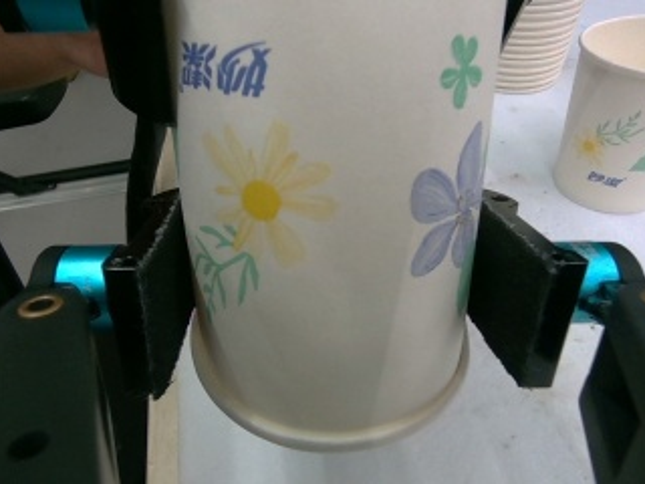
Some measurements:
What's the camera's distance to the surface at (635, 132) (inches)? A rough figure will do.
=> The surface at (635, 132) sits about 8 inches away.
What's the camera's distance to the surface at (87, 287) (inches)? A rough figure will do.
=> The surface at (87, 287) sits about 3 inches away.
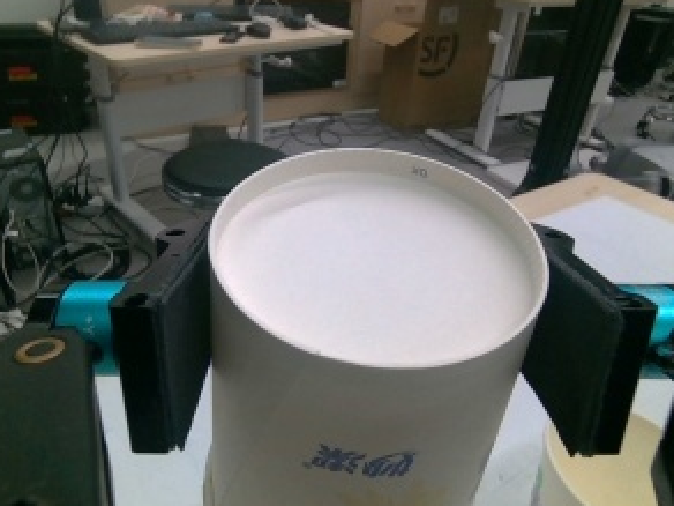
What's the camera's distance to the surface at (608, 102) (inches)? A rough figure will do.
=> The surface at (608, 102) sits about 125 inches away.
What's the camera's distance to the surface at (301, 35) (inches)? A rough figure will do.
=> The surface at (301, 35) sits about 58 inches away.
